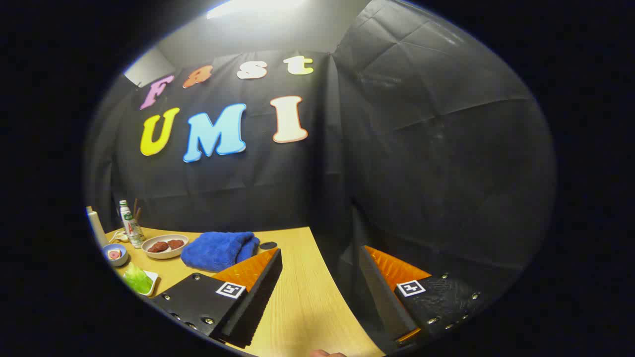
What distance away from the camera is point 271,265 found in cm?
10.1

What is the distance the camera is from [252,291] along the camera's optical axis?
65 mm

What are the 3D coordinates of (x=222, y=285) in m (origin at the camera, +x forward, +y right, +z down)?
(0.058, -0.054, 0.062)

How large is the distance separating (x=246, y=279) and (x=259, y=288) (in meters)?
0.01

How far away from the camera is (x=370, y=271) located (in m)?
0.10

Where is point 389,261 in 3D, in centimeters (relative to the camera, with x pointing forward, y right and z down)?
(10.1, 5.0, 6.5)

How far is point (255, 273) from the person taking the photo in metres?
0.09

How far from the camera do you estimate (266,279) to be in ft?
0.28

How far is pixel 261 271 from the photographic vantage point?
9.0 cm

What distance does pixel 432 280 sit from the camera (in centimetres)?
6.0

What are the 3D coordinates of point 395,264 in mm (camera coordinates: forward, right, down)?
(95, 52, 66)

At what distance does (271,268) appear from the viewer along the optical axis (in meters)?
0.10

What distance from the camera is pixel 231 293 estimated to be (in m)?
0.05
